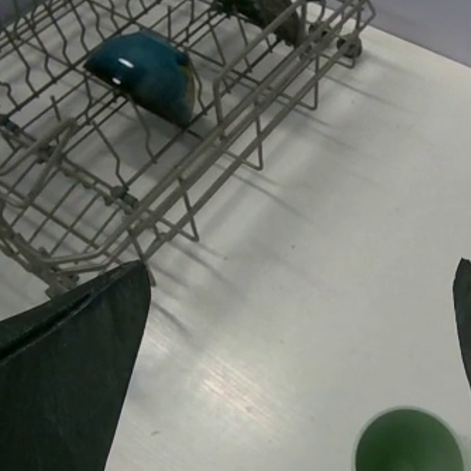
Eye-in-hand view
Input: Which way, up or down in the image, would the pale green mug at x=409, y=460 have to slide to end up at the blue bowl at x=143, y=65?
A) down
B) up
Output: B
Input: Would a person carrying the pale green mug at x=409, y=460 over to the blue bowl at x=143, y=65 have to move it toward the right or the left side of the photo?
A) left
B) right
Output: A
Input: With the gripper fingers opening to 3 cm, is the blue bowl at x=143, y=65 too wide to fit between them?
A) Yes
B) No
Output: A
